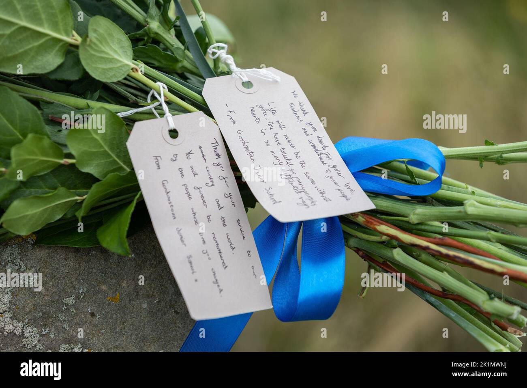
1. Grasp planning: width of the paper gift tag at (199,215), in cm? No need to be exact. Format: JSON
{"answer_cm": 5}
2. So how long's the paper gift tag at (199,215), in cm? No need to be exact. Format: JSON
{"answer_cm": 11}
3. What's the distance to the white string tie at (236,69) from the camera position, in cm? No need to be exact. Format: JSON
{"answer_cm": 36}
